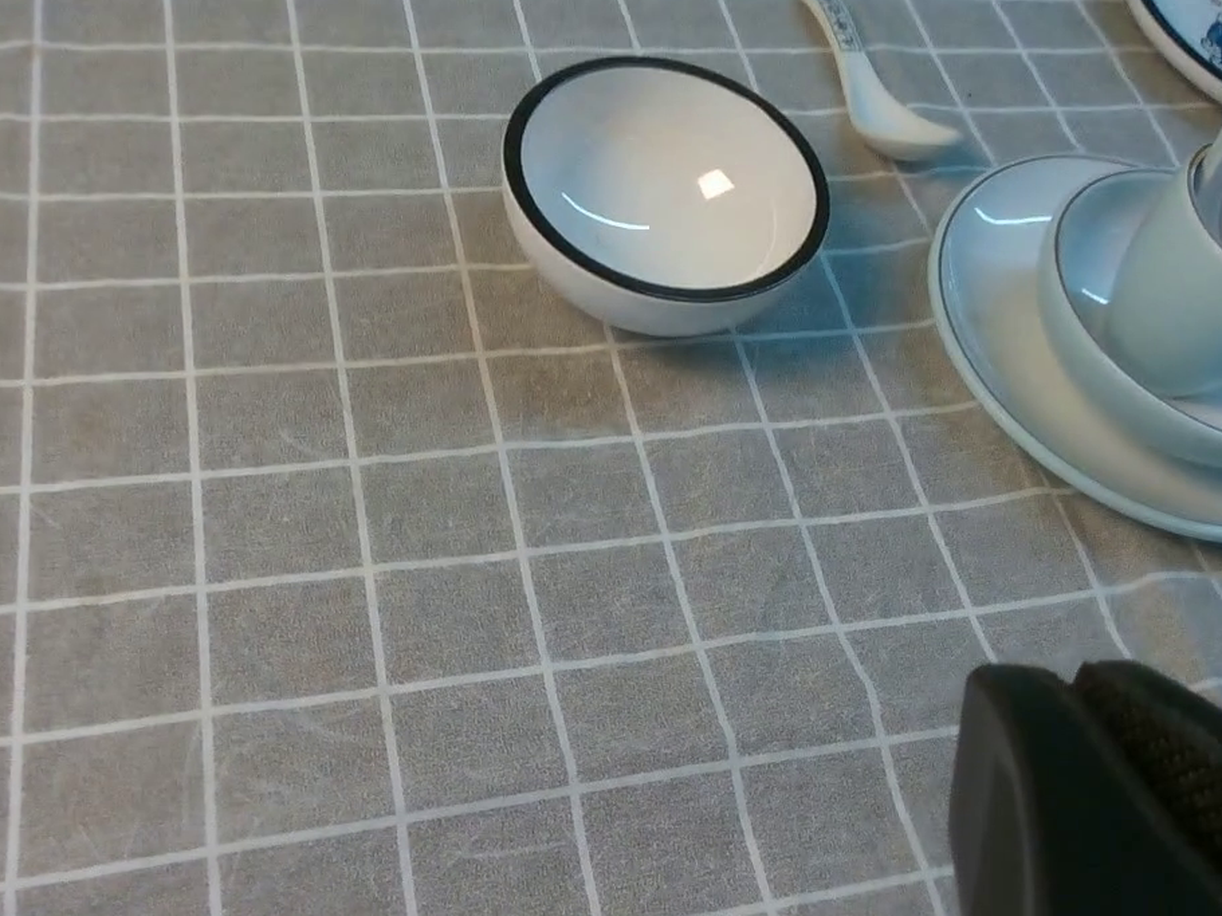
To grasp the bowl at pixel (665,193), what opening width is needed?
Approximately 113 mm.

